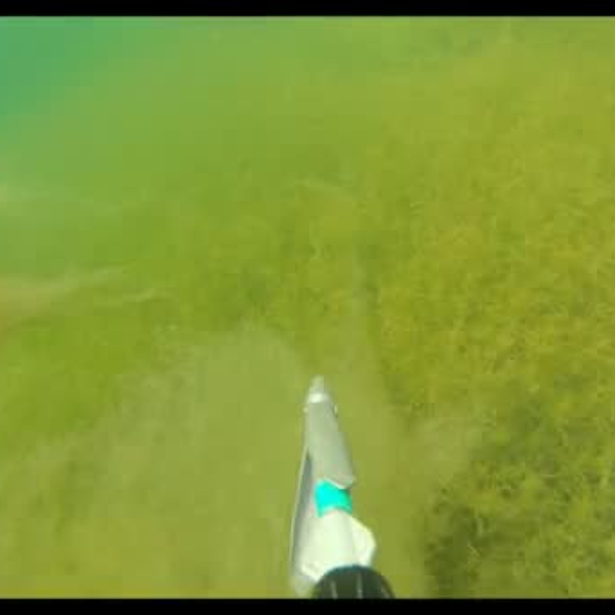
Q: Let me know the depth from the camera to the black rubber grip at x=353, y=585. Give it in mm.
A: 397 millimetres.
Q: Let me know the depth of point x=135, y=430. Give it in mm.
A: 538 millimetres.
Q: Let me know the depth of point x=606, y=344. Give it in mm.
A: 548 millimetres.
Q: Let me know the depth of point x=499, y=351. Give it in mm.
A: 549 millimetres.
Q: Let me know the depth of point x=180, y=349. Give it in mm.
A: 570 millimetres.
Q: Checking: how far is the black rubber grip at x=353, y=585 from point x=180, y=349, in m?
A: 0.238 metres.
